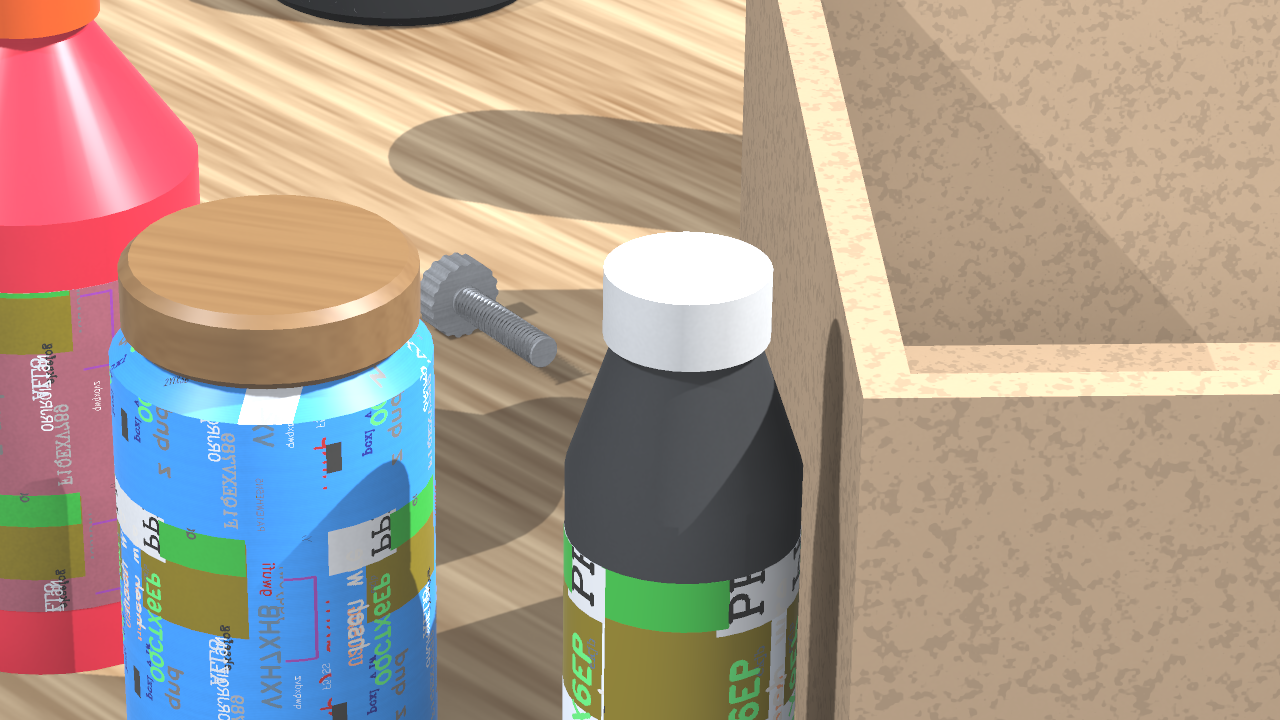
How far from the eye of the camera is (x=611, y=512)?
2.353 ft

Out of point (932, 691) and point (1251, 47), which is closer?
point (932, 691)

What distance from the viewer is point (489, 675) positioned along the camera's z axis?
2.744 feet

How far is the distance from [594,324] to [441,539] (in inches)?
4.39

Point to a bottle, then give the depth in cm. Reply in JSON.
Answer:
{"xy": [683, 496], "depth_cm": 71.2}

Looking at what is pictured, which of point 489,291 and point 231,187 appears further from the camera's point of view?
point 231,187

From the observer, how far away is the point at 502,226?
103.1cm

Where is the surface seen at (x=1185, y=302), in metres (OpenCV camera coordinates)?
(0.130, -0.014, 0.966)

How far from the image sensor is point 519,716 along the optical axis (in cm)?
82.2

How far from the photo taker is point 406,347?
2.471 ft

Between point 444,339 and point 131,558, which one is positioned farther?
point 444,339

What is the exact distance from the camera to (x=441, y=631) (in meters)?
0.85

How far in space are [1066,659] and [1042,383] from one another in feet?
0.17

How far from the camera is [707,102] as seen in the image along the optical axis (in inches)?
43.47

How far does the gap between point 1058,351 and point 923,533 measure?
271 millimetres

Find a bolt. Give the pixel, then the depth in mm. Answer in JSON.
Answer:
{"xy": [474, 306], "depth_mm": 963}

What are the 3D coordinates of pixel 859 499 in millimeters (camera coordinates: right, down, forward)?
(38, 24, 698)

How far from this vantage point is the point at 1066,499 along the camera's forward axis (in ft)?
2.30

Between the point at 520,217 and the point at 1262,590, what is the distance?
1.191 ft
